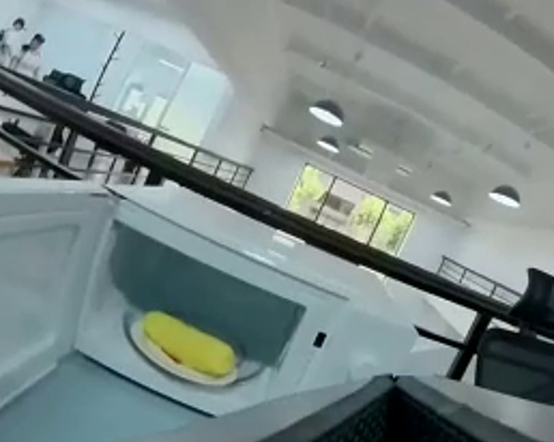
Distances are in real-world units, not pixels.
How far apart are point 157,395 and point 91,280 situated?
0.187 m

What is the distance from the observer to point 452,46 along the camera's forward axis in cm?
346.8

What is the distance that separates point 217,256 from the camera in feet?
1.367

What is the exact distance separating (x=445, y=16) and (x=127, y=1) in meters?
4.447

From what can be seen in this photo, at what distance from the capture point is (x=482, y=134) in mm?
4622

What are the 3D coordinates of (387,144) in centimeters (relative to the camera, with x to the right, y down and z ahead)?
(191.0, -139.1, 549.1)

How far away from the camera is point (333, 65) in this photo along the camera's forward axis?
5.135 metres

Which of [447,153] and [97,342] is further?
[447,153]

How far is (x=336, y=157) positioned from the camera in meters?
5.817

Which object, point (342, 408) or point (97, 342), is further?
point (97, 342)

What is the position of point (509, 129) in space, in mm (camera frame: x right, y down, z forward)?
(3565, -1515, 4117)

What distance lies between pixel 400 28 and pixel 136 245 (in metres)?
4.493

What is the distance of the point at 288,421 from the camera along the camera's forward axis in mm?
77

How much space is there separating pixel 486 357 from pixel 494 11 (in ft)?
11.968

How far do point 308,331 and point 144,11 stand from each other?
18.046 ft

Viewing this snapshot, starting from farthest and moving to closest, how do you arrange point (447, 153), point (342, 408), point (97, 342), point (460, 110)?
point (447, 153) → point (460, 110) → point (97, 342) → point (342, 408)

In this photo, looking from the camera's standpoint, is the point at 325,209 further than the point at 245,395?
Yes

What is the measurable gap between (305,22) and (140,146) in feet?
14.178

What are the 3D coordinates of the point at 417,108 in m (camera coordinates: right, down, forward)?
(2.251, -1.937, 4.912)

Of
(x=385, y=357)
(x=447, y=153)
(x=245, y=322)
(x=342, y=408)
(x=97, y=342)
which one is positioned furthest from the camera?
(x=447, y=153)

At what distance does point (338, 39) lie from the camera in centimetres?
449.4

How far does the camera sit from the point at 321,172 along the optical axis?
5832mm

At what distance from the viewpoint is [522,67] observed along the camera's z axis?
9.673ft
